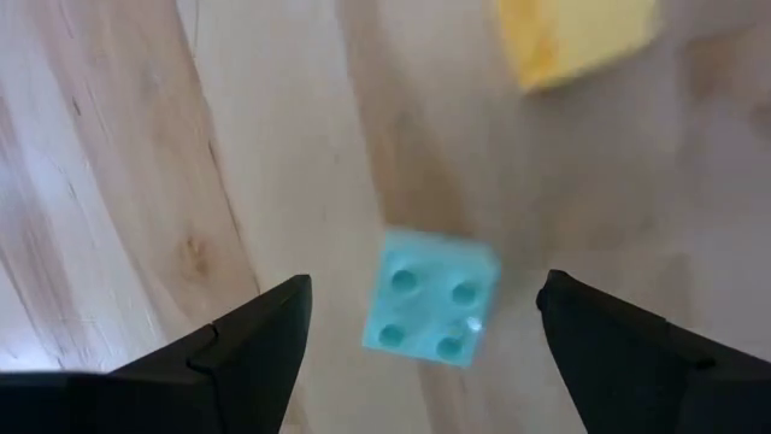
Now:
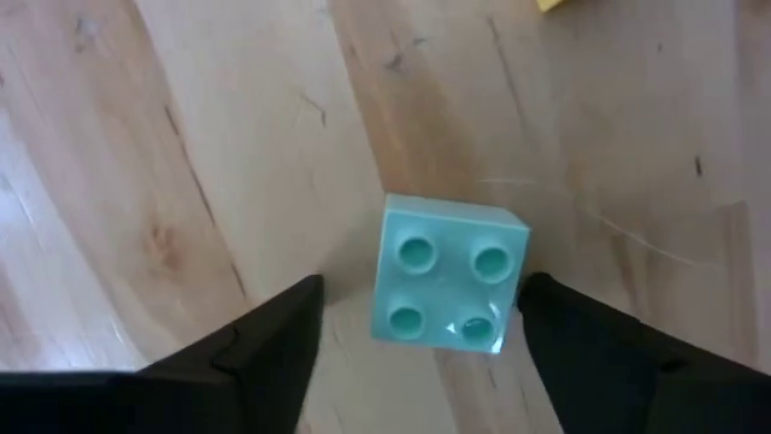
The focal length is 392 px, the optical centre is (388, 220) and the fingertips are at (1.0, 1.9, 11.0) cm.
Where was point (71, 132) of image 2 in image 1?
[129, 155]
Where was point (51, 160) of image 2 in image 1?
[110, 177]
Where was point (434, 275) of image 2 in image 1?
[418, 301]
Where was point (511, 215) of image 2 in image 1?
[484, 255]
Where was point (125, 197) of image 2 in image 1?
[168, 212]
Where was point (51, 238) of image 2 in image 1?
[103, 240]
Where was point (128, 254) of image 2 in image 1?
[165, 260]
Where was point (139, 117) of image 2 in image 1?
[186, 149]
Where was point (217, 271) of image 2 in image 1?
[239, 279]
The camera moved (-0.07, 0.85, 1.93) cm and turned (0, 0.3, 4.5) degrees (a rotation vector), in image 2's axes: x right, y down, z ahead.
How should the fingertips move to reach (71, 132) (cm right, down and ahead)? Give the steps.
Match in image 1: (129, 155)
Lens distortion: small
Without the rotation = (129, 155) rotated by (0, -0.3, -4.5) degrees = (122, 175)
Disparity in x = 122 - 71 = 51 px
Pixels from centre = 122 - 388 = -266 px
Depth = (focal length * move right - pixels from centre * move ahead) / disparity = (392 * (-0.07) - (-266) * 1.93) / 51 = (-27.44 - (-513.38)) / 51 = 485.94 / 51 = 9.5 cm
Right of the camera = (x - centre x) * depth / focal length = (71 - 388) * 9.5 / 392 = -7.7 cm
Down from the camera = (y - centre y) * depth / focal length = (132 - 220) * 9.5 / 392 = -2.1 cm
Offset = (right, down, depth) - fingertips = (-7.7, -2.1, 9.5) - (1.0, 1.9, 11.0) = (-8.7, -4.0, -1.5) cm
If I closed now, would that point be between the fingertips? no
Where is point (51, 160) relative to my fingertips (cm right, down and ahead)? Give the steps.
Match in image 1: (110, 177)
Lens distortion: small
Without the rotation = (110, 177) rotated by (0, -0.3, -4.5) degrees = (104, 199)
Disparity in x = 104 - 51 = 53 px
Pixels from centre = 104 - 388 = -284 px
Depth = (focal length * move right - pixels from centre * move ahead) / disparity = (392 * (-0.07) - (-284) * 1.93) / 53 = (-27.44 - (-548.12)) / 53 = 520.68 / 53 = 9.8 cm
Right of the camera = (x - centre x) * depth / focal length = (51 - 388) * 9.8 / 392 = -8.4 cm
Down from the camera = (y - centre y) * depth / focal length = (160 - 220) * 9.8 / 392 = -1.5 cm
Offset = (right, down, depth) - fingertips = (-8.4, -1.5, 9.8) - (1.0, 1.9, 11.0) = (-9.4, -3.4, -1.2) cm
If I closed now, would that point be between the fingertips? no
